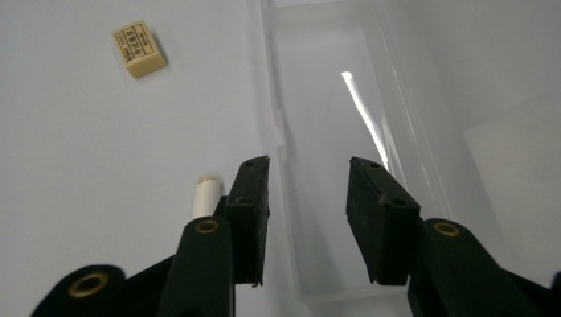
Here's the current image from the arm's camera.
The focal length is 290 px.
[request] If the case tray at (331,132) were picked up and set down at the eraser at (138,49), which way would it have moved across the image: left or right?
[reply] left
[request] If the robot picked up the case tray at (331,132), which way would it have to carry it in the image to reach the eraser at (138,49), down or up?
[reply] up
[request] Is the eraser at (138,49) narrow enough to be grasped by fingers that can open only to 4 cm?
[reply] yes
